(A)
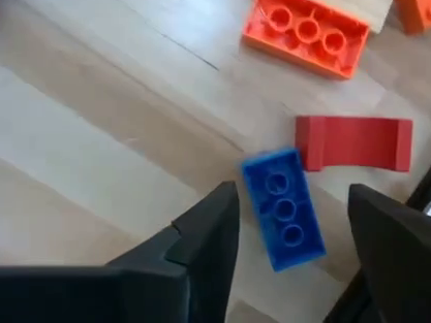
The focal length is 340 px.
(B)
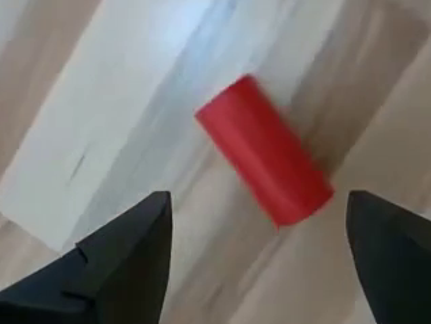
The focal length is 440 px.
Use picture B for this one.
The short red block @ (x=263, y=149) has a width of 0.029 m.
